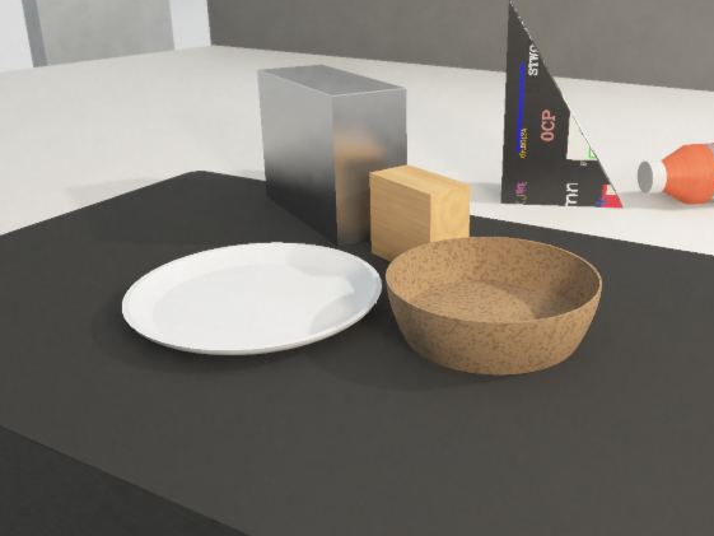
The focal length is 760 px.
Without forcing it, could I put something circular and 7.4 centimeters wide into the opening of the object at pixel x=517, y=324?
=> yes
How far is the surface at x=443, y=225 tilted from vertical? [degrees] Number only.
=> 0
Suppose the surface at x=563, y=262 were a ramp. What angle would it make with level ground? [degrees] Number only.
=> 81
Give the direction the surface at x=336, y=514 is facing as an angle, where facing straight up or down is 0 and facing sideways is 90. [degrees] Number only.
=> 0
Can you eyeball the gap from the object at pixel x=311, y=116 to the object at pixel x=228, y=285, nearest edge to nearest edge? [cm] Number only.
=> 3.3
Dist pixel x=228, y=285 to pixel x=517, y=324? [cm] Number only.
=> 22.6
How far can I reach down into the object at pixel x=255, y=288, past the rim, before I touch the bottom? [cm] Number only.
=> 1.0
